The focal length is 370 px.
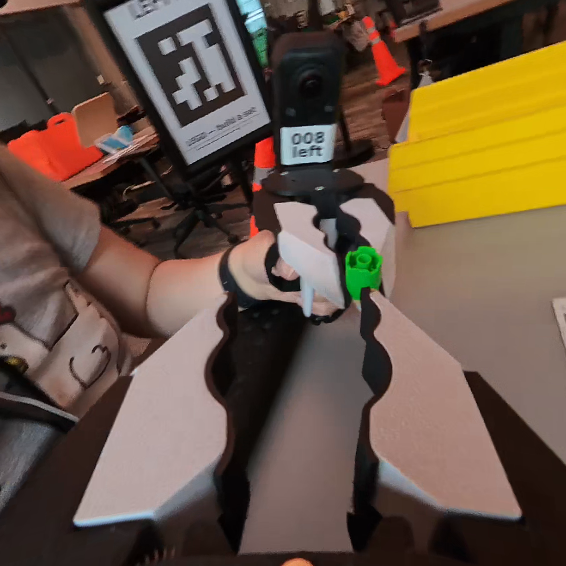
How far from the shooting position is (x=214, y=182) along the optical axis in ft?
8.00

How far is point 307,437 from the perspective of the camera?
0.846ft

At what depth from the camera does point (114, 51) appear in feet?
2.34

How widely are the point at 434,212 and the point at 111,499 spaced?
42.1cm

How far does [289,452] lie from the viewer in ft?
0.83

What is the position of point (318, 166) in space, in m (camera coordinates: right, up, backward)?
(0.029, 0.087, -0.299)

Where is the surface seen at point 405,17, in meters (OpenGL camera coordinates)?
(0.520, 1.082, -1.653)

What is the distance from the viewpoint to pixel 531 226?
0.36m

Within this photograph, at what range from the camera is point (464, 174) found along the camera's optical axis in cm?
37.7

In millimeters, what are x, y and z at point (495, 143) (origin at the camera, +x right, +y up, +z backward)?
(198, 126, -350)

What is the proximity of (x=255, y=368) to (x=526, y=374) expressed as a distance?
200 mm

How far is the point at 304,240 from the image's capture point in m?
0.20

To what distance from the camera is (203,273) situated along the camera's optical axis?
0.40 meters

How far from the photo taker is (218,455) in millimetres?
70

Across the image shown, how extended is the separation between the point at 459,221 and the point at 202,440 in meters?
0.42
